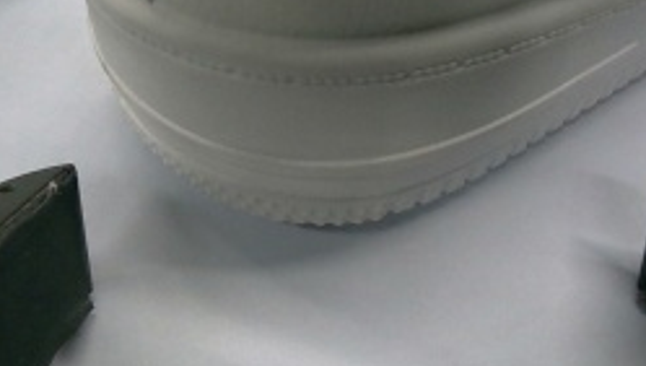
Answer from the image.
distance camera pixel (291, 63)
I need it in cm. 7.6 centimetres.
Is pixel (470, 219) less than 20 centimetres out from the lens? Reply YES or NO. YES.
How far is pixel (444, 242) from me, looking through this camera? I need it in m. 0.124 metres.
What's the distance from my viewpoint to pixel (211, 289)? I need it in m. 0.117 metres.
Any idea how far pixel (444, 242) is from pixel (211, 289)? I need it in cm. 5.1 centimetres.
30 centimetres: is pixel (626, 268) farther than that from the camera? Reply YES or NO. NO.
